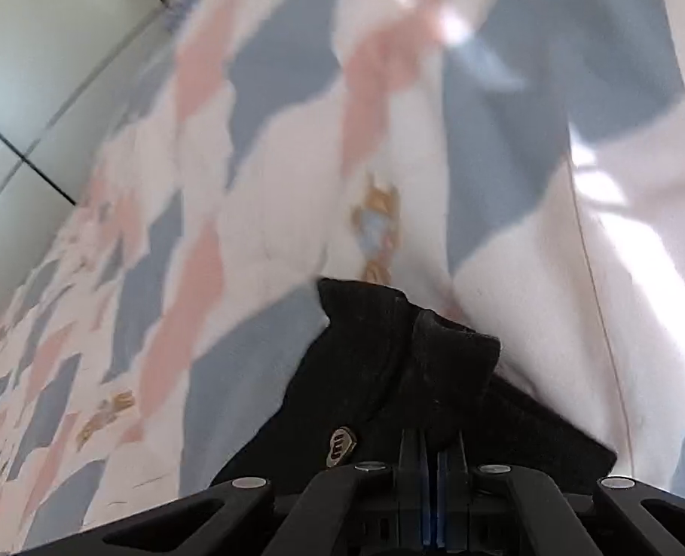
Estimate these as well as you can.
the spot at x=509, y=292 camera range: 8 inches
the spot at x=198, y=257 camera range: 17 inches
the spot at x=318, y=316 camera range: 13 inches
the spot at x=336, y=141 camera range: 14 inches
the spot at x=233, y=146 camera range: 17 inches
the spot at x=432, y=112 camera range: 10 inches
